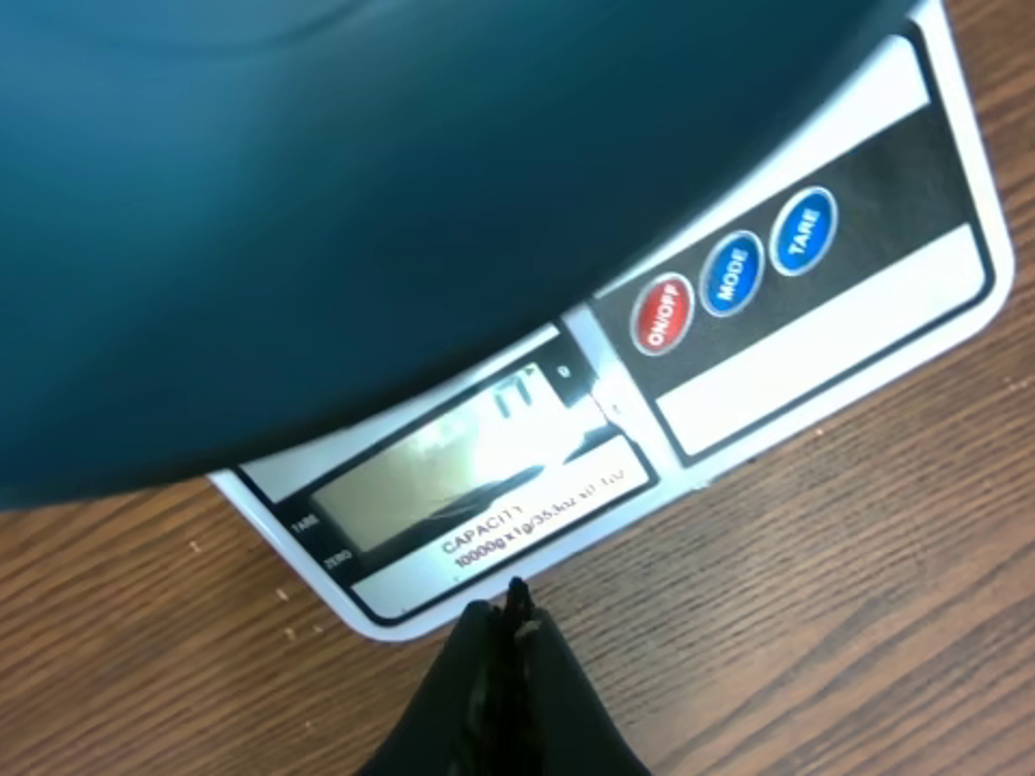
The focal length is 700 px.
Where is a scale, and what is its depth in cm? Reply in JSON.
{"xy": [837, 272], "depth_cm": 12.8}
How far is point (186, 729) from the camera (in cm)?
17.6
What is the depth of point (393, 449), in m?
0.134
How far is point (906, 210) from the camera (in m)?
0.124
